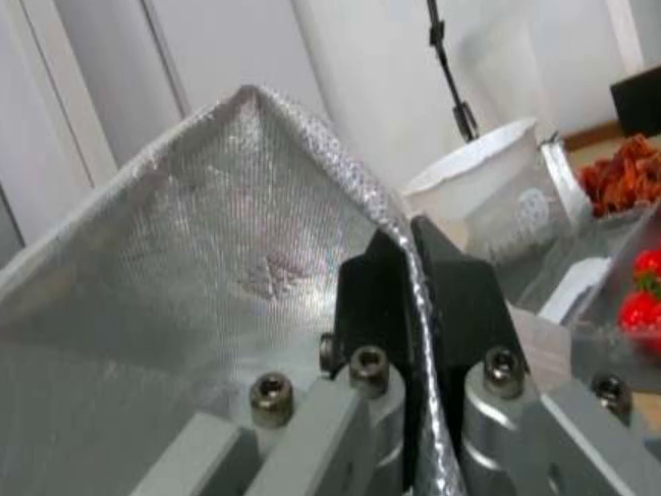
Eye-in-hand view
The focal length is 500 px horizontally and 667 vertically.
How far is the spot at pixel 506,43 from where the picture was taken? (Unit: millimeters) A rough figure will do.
978
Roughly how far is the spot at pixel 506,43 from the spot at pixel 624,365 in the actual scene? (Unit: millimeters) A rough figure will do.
769
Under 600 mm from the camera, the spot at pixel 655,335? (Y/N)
Y
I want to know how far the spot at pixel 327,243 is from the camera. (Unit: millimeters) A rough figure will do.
165
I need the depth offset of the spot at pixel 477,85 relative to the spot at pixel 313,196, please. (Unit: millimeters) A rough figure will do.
906
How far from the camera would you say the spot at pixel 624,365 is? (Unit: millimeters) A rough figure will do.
326
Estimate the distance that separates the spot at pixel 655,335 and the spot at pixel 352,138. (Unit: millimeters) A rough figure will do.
1203
